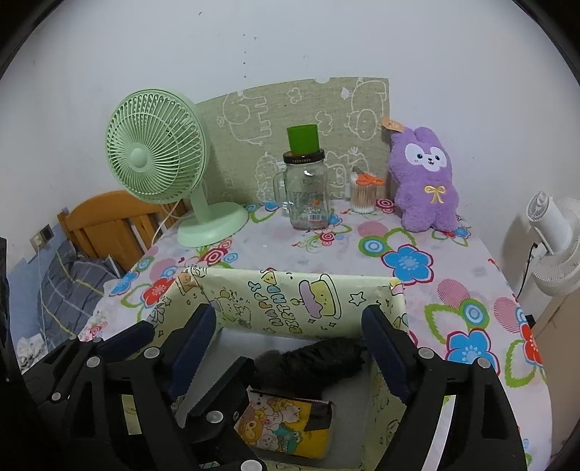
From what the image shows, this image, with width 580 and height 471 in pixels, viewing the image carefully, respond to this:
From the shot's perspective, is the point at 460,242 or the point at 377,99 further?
the point at 377,99

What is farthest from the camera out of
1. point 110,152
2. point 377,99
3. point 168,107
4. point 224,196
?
point 224,196

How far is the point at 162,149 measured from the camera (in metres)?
0.274

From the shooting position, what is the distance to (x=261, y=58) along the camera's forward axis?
0.345 meters

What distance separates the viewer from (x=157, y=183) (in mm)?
314

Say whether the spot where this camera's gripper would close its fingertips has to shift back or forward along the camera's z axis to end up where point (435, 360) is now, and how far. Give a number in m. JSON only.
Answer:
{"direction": "back", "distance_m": 0.063}

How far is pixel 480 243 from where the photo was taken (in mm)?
299

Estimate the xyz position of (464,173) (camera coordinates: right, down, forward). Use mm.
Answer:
(430, -183, 397)

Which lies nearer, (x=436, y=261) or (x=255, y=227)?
(x=436, y=261)

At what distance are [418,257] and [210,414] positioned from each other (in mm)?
337

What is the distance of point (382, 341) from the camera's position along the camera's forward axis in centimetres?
9.0

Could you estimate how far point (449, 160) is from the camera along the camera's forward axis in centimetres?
33.2

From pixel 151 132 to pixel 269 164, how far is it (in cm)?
29.0

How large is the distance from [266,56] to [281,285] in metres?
0.465

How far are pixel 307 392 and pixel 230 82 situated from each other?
0.558 meters

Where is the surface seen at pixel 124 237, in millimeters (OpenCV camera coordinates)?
(-635, -40, 697)

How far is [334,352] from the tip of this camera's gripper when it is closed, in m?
0.073

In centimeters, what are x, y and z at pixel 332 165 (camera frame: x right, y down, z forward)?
(10.0, -18.6, 47.1)

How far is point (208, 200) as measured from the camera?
58.0 centimetres

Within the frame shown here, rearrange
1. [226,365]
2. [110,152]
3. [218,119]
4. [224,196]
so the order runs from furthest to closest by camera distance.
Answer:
[224,196], [218,119], [110,152], [226,365]

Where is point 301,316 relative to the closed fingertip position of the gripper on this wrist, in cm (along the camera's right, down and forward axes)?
(1.1, 2.4, 6.2)

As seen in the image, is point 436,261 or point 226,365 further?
point 436,261

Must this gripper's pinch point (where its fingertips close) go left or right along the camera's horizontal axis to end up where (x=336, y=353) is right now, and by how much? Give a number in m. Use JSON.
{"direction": "right", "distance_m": 0.038}

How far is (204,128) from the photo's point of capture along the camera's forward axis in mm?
290

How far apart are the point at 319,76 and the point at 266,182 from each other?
282mm

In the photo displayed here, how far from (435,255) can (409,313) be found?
13.2 centimetres

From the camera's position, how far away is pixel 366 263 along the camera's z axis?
12.45 inches
